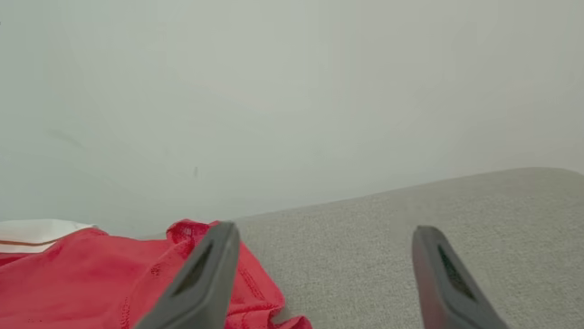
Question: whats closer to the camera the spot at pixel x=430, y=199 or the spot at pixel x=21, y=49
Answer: the spot at pixel x=430, y=199

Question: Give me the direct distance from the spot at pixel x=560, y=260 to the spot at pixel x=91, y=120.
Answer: 0.586 metres

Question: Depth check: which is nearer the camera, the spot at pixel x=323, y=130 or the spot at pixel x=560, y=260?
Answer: the spot at pixel x=560, y=260

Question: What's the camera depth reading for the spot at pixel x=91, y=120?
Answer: 0.635 metres

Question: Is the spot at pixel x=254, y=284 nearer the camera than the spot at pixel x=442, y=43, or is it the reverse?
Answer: the spot at pixel x=254, y=284

